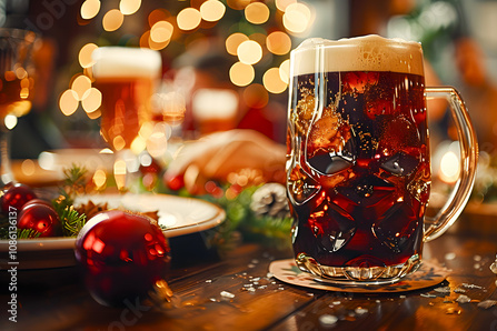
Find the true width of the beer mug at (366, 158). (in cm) Best guess: 12.3 centimeters.
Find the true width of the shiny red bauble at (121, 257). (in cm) Best guess: 5.5 centimeters.
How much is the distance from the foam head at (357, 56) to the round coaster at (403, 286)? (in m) Looks like 0.151 meters.
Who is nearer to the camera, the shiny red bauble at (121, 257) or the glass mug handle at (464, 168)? The shiny red bauble, by the look of it.
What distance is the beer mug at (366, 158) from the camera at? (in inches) Around 20.5 inches.
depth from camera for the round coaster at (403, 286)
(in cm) It's about 51.5 centimeters away.
